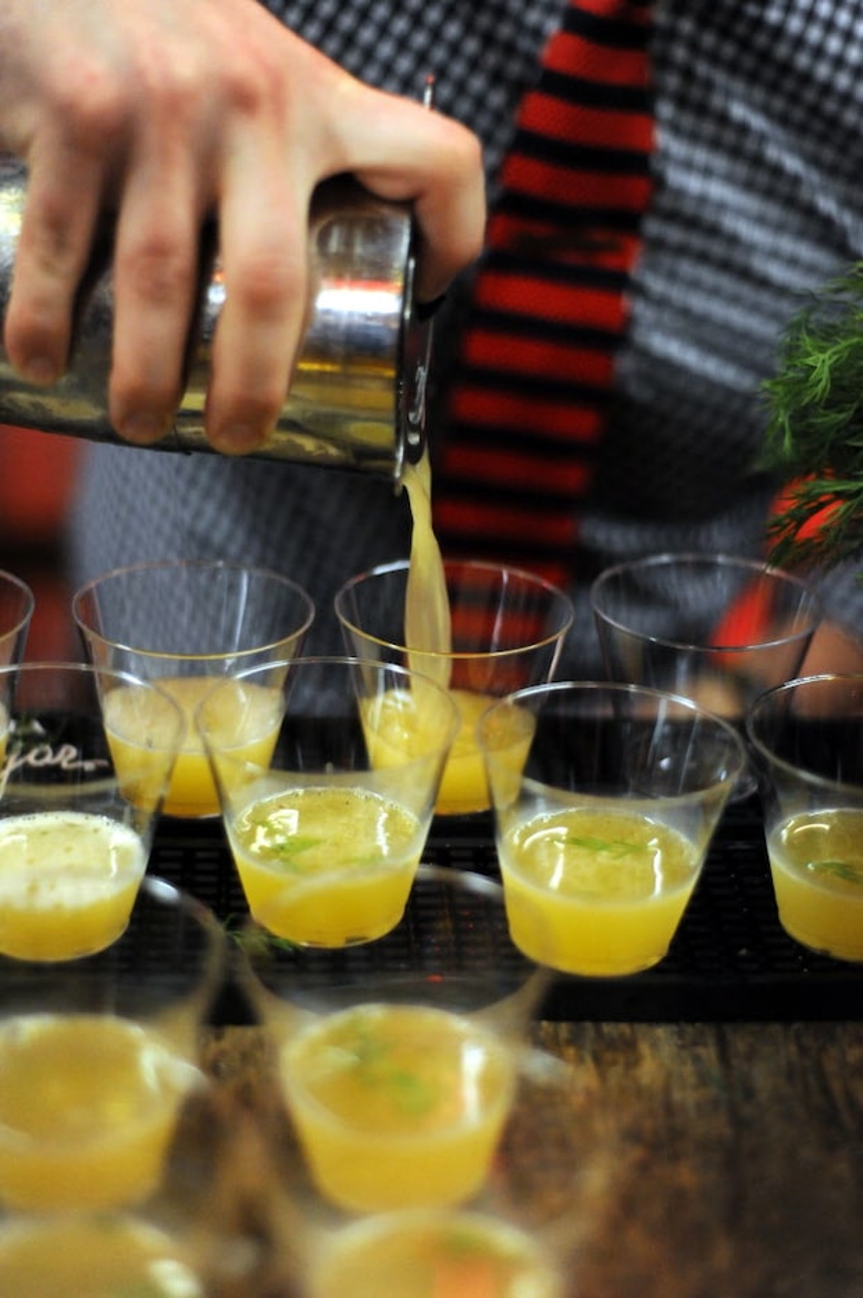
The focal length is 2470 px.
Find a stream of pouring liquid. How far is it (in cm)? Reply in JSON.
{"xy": [425, 585], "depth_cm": 75.1}
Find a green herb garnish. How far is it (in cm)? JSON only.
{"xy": [603, 844], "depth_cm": 68.5}
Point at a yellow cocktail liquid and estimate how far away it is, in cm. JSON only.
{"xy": [396, 1105], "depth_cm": 52.5}
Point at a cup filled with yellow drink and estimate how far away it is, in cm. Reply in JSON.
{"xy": [400, 1047], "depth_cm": 54.4}
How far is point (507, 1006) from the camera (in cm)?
55.6
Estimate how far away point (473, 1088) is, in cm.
53.3
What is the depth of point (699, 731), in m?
0.704
